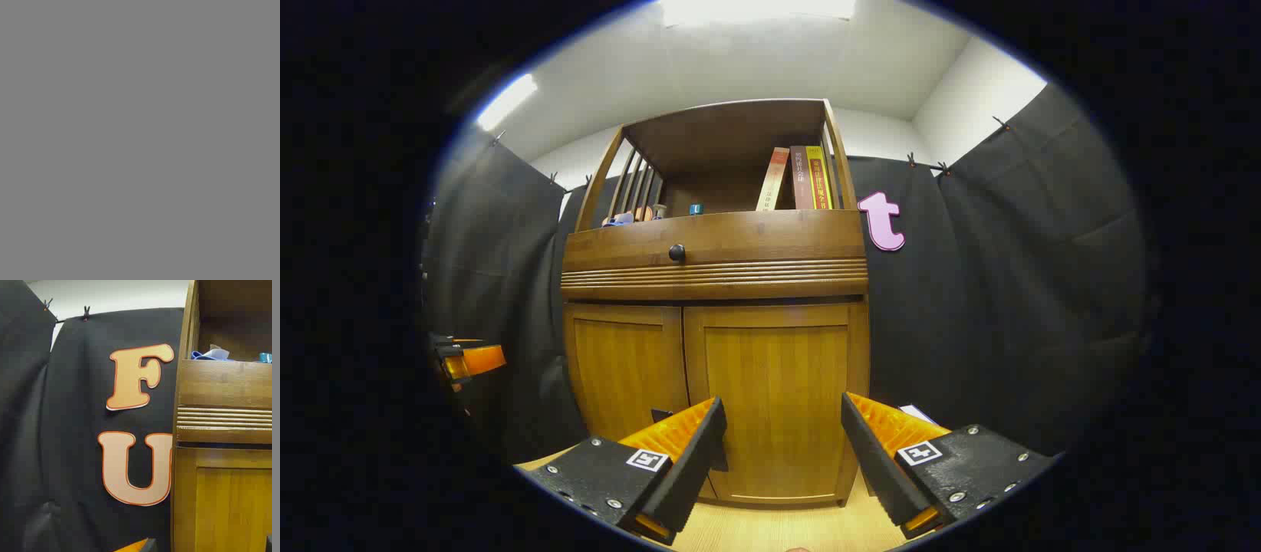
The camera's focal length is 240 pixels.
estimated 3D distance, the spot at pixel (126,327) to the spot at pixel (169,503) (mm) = 875
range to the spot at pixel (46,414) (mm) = 915
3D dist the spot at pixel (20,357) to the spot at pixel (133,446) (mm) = 626
